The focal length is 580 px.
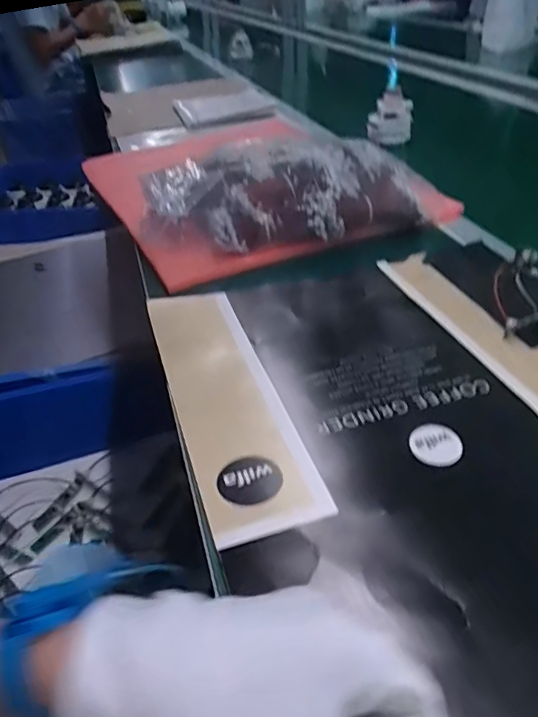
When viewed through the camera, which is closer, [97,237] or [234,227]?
[234,227]

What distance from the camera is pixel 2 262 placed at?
108.7cm

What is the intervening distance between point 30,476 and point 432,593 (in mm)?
673

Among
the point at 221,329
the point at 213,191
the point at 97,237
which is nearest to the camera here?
the point at 221,329

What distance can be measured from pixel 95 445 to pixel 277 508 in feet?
1.81

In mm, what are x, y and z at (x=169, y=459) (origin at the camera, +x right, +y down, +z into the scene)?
(-139, 141, 801)

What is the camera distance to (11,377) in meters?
0.79

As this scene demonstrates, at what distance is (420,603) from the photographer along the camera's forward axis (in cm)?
29.5

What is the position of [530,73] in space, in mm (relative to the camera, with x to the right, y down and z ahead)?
(950, -1037, 2094)

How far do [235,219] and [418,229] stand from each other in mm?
216

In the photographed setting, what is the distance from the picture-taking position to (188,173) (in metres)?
0.63

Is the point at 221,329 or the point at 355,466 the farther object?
the point at 221,329

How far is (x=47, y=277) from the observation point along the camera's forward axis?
3.666 feet

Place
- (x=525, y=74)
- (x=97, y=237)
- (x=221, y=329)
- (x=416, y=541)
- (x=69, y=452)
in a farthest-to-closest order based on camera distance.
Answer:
(x=525, y=74), (x=97, y=237), (x=69, y=452), (x=221, y=329), (x=416, y=541)

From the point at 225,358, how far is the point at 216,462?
0.379ft

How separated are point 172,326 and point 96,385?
331mm

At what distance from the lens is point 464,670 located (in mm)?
266

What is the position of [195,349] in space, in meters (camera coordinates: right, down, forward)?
(-0.063, -0.008, 0.495)

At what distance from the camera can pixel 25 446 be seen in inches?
31.98

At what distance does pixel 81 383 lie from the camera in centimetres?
79.5

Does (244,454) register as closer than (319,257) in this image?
Yes

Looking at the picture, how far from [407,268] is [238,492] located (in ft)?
1.12

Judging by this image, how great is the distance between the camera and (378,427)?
15.97 inches
